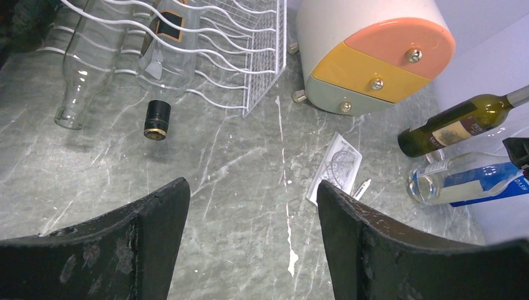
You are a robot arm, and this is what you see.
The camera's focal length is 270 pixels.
Q1. From which side should air be blown at the black cap at (158, 109) to move it toward the photo's middle, left or right?
A1. Left.

Q2. If motion from the black cap at (158, 109)'s position to the small white packet at (339, 168)'s position continued one more equal step, would it end up to the right or left of the small white packet at (339, 168)?
A2. Right.

Q3. If the items were numbered upward starting from the bottom of the picture, which of the black cap at (158, 109) or the small white packet at (339, 168) gets the larger number?
A3. The black cap.

Q4. Scrolling through this picture from its lower end, which of the small white packet at (339, 168) or the black cap at (158, 109) do you come across first?
A4. The small white packet.

Q5. From the camera's view, which way would the small white packet at (339, 168) have to be slid to move it away from the gripper, right or left?
A5. Right.

Q6. If the small white packet at (339, 168) and the black cap at (158, 109) were towed in a line straight toward the camera, would the black cap at (158, 109) be in front?
A6. Yes.

